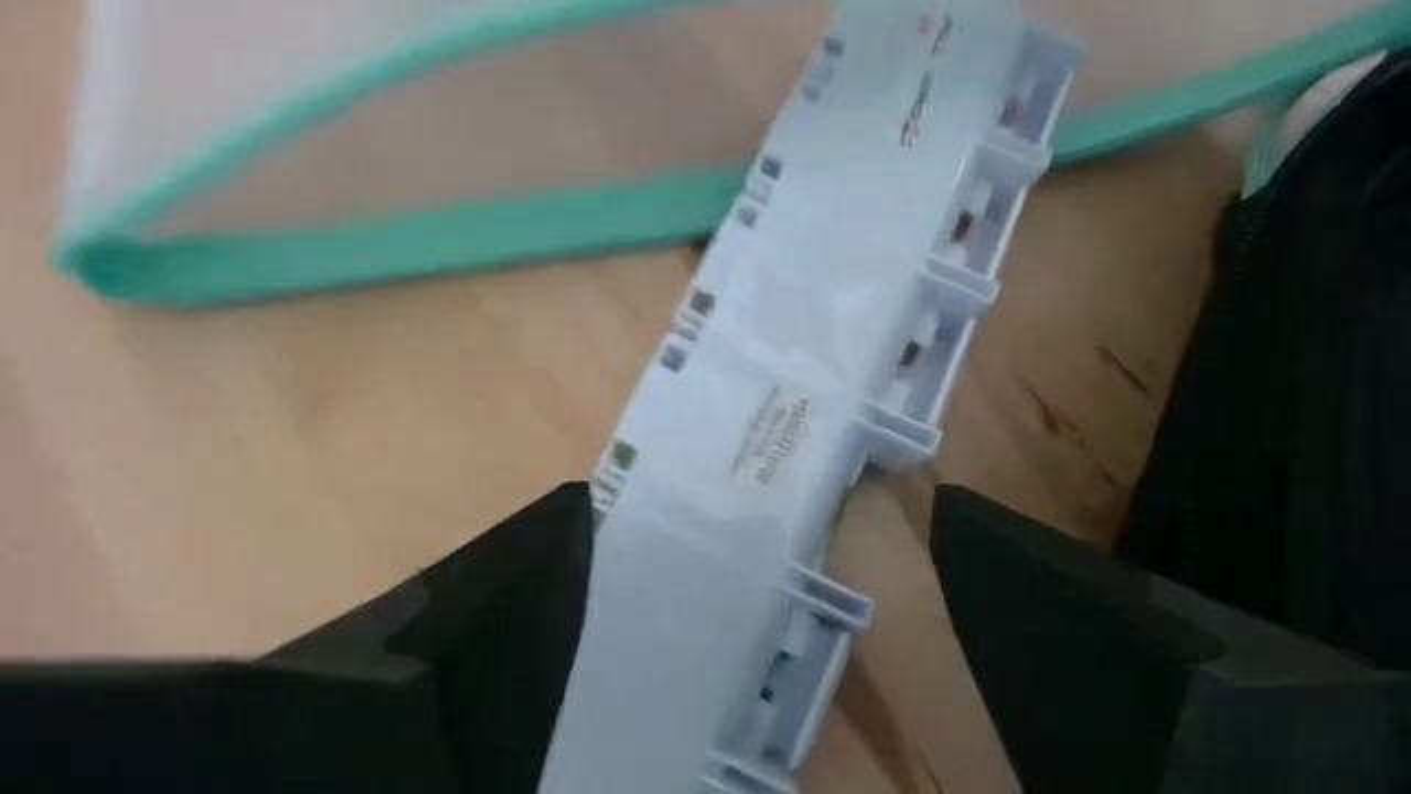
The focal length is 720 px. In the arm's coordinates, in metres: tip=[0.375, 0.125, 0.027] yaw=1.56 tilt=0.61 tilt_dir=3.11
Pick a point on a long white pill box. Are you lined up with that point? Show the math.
Long white pill box: pixel (816, 376)
Going straight down, the gripper lands at: (764, 527)
Offset right in the picture ≈ 0.010 m
Offset up in the picture ≈ 0.027 m
Picture right, in the arm's axes = (cos(yaw), sin(yaw)) = (cos(1.56), sin(1.56)) = (0.011, 1.000)
Picture up, in the arm's axes = (-sin(yaw), cos(yaw)) = (-1.000, 0.011)
Move = offset right * picture right + offset up * picture up = 0.010 * (0.011, 1.000) + 0.027 * (-1.000, 0.011) = (-0.027, 0.010) m
Target = tip + move = (0.375, 0.125) + (-0.027, 0.010) = (0.348, 0.135) m
Distance to move = sqrt((-0.027)^2 + 0.010^2) = 0.029 m
Lined up (within 0.02 m)? 0.029 >= 0.02, so no
